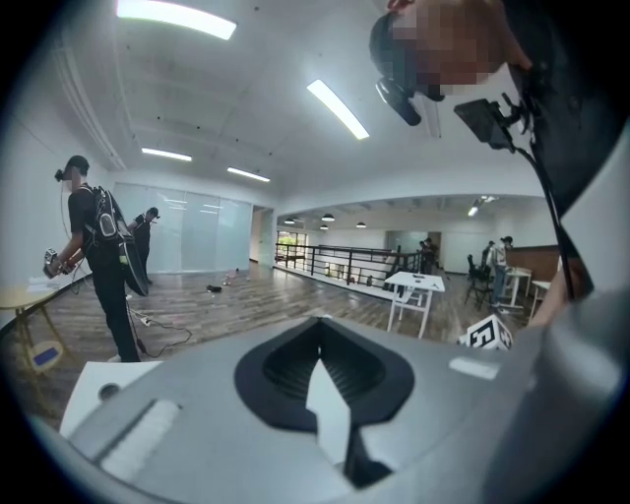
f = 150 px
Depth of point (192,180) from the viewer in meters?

3.16

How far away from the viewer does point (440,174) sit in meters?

2.01

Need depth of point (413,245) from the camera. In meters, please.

4.55

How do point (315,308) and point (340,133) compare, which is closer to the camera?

point (315,308)

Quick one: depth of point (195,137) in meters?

2.33

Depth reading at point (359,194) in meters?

3.14

